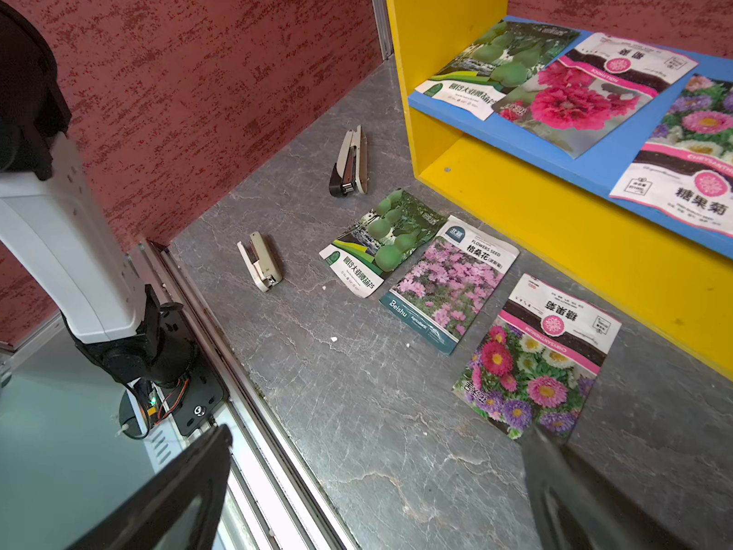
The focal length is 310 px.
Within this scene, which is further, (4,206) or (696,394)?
(696,394)

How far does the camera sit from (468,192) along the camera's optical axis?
1.552ft

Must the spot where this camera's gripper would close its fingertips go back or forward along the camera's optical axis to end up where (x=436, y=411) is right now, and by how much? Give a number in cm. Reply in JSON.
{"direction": "forward", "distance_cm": 25.5}

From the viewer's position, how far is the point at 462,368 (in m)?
0.366

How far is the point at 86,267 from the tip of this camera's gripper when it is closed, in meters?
0.288

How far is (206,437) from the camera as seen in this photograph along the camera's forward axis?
8.7 cm

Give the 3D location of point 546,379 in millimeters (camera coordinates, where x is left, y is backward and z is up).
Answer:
(-197, -336, -106)

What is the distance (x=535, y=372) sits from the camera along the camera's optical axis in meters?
0.343

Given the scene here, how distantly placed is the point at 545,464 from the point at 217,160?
73.7 cm

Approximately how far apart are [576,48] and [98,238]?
53.4cm

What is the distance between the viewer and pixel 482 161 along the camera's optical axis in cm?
49.2

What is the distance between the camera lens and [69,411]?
1.561 feet

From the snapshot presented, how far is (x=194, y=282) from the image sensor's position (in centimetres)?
54.5

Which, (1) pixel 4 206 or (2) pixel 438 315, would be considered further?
(2) pixel 438 315

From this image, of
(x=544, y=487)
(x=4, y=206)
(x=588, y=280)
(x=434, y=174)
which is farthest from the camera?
(x=434, y=174)

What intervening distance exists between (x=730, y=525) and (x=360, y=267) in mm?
426

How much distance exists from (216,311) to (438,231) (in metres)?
0.369

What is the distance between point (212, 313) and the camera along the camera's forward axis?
1.641 ft

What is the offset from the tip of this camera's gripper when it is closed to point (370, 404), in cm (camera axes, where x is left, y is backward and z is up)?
(-0.3, -27.6, -9.5)

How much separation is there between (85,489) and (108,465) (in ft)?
0.111

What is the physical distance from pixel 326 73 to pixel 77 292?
66.9 centimetres

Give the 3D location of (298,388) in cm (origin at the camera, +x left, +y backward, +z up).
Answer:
(8.8, -40.5, -13.7)

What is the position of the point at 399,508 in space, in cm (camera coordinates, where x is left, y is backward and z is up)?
(-3.4, -31.9, -22.2)

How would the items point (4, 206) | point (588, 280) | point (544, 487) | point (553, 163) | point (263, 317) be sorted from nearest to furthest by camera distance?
point (544, 487) < point (4, 206) < point (553, 163) < point (588, 280) < point (263, 317)

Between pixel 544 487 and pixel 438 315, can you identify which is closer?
pixel 544 487

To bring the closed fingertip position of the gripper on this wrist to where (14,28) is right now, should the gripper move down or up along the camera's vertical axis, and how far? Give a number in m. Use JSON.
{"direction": "up", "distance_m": 0.189}

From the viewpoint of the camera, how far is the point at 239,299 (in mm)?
500
